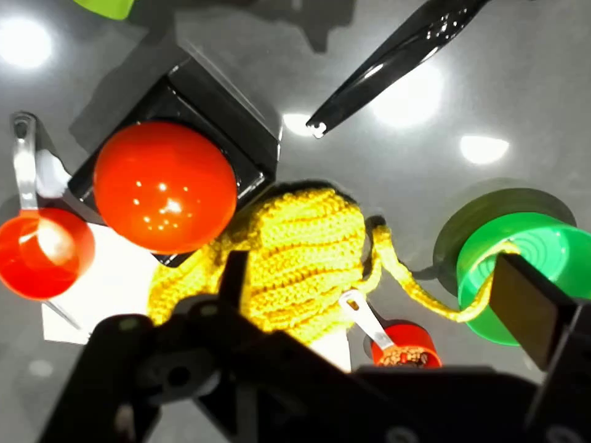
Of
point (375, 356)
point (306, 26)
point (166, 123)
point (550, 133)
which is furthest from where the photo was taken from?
point (375, 356)

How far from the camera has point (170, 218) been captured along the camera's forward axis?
0.254m

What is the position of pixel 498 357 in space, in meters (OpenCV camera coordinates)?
(0.207, 0.139, 0.461)

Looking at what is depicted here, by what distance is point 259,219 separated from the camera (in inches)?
14.55

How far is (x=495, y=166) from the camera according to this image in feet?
1.189

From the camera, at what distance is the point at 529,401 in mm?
87

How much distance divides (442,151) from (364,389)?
12.16 inches

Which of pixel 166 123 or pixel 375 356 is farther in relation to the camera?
pixel 375 356

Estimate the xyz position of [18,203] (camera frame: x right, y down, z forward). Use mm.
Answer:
(-238, -16, 387)

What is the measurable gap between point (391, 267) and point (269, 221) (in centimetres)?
11.2

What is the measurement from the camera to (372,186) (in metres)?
0.372

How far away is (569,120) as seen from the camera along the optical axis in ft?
1.130

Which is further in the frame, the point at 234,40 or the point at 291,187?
the point at 291,187

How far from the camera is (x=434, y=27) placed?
11.88 inches

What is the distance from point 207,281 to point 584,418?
1.148 ft

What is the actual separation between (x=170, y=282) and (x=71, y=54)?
0.649ft

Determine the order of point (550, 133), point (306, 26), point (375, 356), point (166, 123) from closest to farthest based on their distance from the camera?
point (166, 123)
point (306, 26)
point (550, 133)
point (375, 356)

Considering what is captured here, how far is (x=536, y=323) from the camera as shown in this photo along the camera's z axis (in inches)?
5.28

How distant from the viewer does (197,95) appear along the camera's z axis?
0.288 metres

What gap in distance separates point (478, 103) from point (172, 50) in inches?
8.99

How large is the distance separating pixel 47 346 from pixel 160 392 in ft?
1.400

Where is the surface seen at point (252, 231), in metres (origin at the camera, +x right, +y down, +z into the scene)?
(-0.035, 0.008, 0.373)
